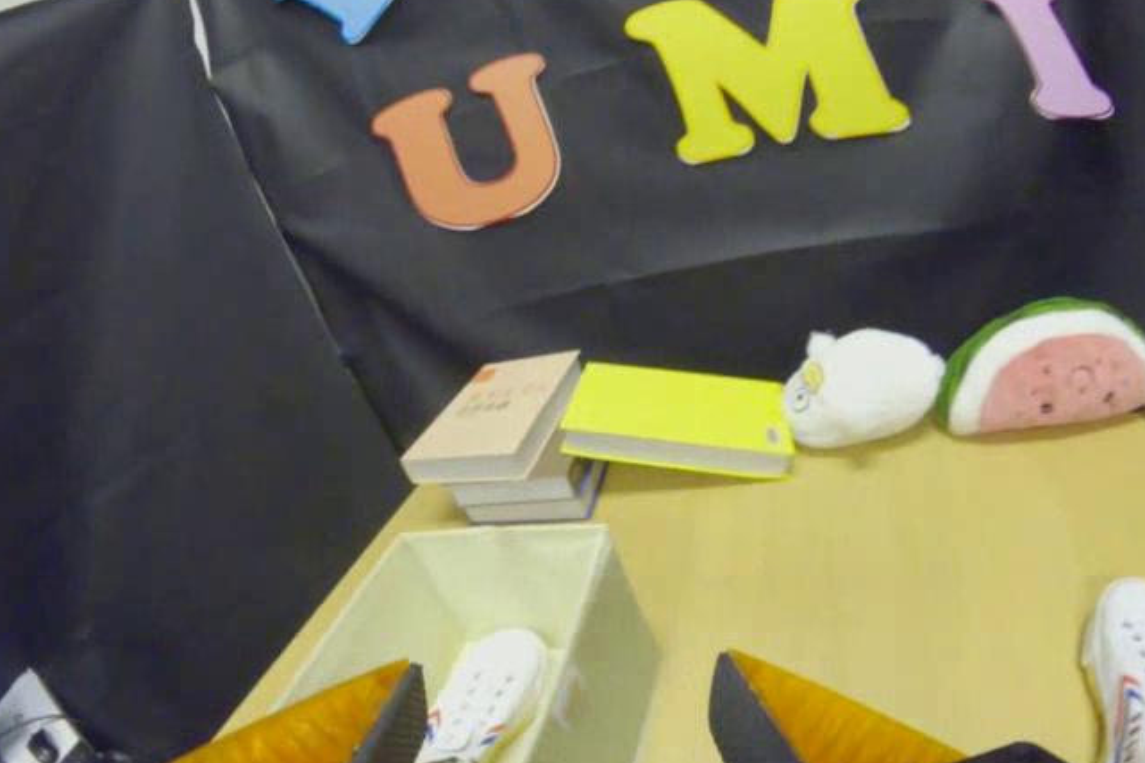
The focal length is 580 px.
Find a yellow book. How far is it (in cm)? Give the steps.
Position in the image: (681, 424)
Edges: (566, 409), (790, 432)
Apparent size = sqrt((790 - 566)^2 + (432 - 409)^2) = 225 px
Actual size ≈ 26.7 cm
Distance from the camera = focal length * actual size / apparent size = 580 * 26.7 / 225 = 68.8 cm
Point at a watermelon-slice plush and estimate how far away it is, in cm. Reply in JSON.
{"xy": [1053, 368], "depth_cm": 44.5}
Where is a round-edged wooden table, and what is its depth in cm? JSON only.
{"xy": [927, 561], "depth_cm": 43.1}
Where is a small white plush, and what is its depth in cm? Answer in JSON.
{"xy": [865, 386], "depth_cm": 57.4}
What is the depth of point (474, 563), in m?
0.45
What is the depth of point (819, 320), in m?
0.81
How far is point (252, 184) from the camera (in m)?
0.93
